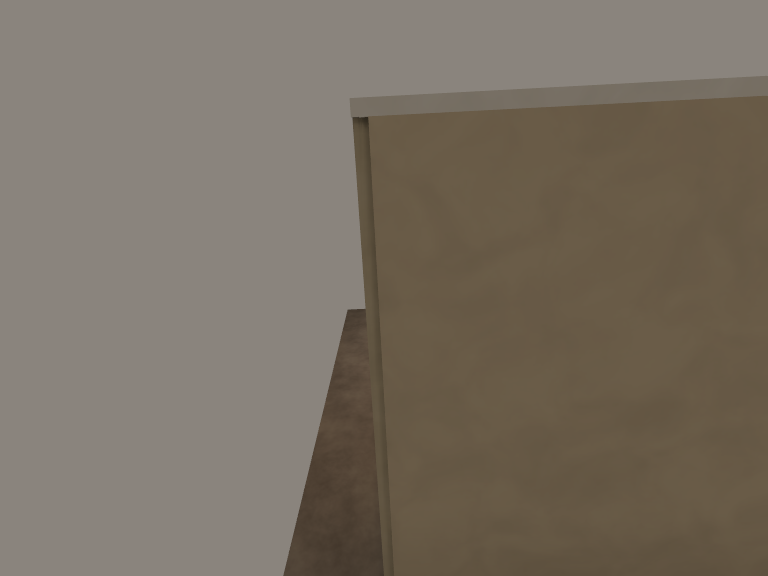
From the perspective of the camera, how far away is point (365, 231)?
161.7 centimetres

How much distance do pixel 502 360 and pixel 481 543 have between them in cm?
108.6

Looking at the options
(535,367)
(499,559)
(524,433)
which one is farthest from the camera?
(499,559)

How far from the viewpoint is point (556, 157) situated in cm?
145.1

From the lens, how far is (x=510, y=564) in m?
2.18

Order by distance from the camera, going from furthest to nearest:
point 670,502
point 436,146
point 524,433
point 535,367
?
point 670,502 → point 524,433 → point 535,367 → point 436,146

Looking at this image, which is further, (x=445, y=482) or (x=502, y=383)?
(x=445, y=482)

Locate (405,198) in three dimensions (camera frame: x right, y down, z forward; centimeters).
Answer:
(7.9, -32.8, 151.0)

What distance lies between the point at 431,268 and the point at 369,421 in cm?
266.4

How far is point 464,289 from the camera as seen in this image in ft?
5.36

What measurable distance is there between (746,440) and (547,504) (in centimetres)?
93.5

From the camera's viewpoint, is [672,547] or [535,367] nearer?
[535,367]

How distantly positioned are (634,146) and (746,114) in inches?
14.49

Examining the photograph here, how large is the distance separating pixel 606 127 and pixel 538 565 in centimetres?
216.4

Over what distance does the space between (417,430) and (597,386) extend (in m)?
0.81

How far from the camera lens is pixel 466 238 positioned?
5.116ft

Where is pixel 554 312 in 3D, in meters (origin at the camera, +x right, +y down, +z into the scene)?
(0.688, 0.099, 1.662)

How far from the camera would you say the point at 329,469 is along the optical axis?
3.35 metres

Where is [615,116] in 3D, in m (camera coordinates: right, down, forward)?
(0.788, -0.583, 1.401)

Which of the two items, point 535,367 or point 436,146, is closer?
point 436,146

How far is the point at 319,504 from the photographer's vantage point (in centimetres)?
304.0

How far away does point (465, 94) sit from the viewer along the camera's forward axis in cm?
138.4

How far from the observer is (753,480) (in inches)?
76.97
